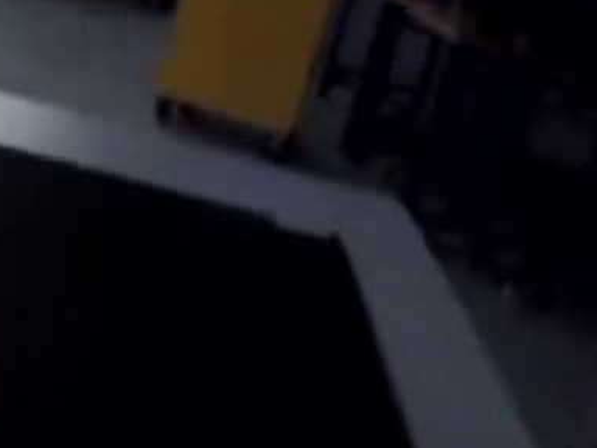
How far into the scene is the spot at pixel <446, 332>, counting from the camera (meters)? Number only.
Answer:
0.842
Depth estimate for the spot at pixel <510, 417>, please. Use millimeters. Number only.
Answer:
699
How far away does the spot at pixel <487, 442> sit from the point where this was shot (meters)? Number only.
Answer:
0.647
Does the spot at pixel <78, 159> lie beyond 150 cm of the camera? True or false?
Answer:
False
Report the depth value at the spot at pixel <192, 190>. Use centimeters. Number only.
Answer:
101.0
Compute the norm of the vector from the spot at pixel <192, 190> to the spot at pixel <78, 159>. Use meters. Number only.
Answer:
0.141
